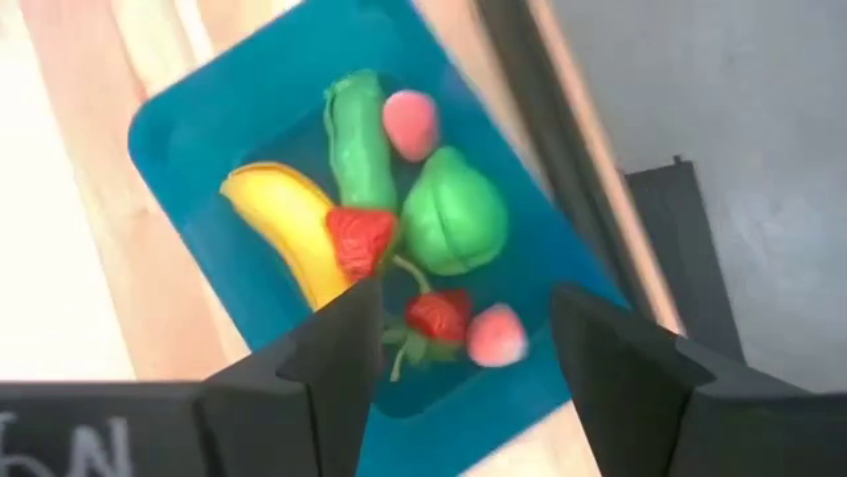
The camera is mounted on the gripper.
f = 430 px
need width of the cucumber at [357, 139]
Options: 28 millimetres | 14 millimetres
28 millimetres
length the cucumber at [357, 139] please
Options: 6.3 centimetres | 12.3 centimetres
6.3 centimetres
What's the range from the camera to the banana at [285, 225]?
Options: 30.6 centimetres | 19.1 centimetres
19.1 centimetres
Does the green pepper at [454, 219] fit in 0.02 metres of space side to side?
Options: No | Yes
No
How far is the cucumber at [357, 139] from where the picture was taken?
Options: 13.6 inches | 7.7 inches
7.7 inches
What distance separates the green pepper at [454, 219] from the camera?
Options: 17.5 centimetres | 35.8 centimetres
17.5 centimetres
